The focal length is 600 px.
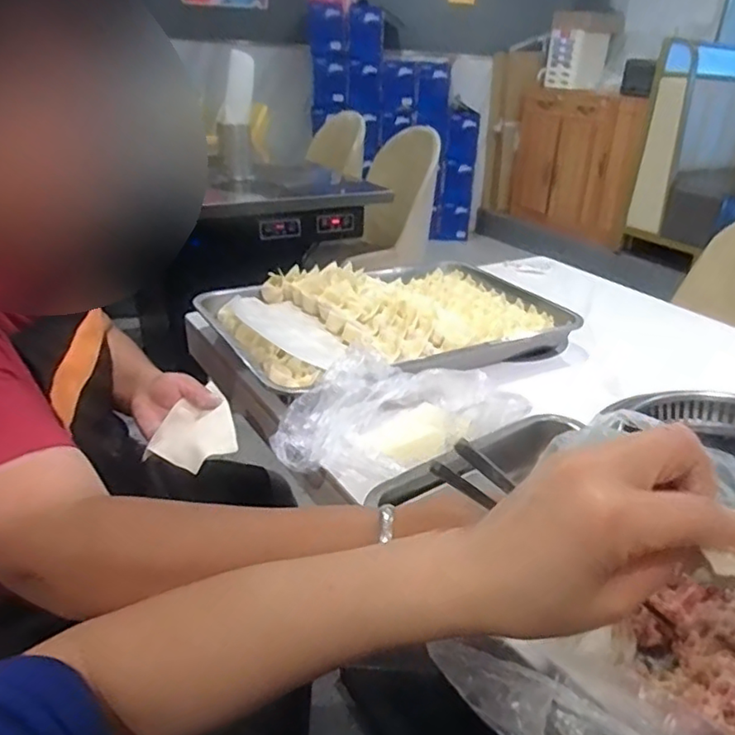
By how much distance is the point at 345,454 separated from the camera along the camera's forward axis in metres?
0.631

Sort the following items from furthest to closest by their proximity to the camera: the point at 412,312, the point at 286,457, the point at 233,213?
the point at 233,213 > the point at 412,312 > the point at 286,457

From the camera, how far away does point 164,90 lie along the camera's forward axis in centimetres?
96.4

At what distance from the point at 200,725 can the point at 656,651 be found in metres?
0.330

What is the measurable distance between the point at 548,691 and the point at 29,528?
324 millimetres

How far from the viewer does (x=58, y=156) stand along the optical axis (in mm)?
856

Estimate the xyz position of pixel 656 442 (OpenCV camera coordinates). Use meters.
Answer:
(0.116, 0.030, 0.233)

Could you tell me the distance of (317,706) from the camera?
44.59 inches

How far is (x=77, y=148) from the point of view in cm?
87.4

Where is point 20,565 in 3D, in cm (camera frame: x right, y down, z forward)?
(-20.9, 12.1, 37.2)

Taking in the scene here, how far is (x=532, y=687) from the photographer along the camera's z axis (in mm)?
317

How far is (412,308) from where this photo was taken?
33.03 inches

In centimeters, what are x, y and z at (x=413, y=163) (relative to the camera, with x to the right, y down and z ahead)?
(18.2, -75.3, 231.6)

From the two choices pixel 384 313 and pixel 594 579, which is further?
pixel 384 313

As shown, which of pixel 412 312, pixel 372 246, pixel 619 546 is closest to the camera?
pixel 619 546

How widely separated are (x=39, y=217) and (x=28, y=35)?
0.256m

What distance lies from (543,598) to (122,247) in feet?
3.174

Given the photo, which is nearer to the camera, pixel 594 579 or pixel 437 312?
pixel 594 579

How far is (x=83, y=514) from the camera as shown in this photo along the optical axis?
0.383 m

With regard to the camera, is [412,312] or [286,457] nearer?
[286,457]

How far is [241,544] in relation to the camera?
357 mm

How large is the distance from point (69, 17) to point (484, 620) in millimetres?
816

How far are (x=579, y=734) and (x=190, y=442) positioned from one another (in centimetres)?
44.2
